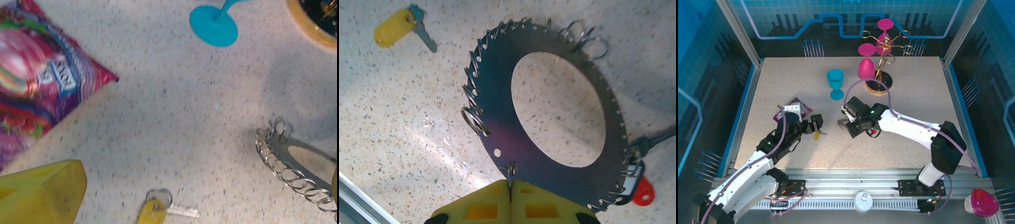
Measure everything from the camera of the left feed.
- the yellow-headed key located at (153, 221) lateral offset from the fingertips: left: 48mm
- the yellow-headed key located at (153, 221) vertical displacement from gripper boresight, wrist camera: down: 133mm
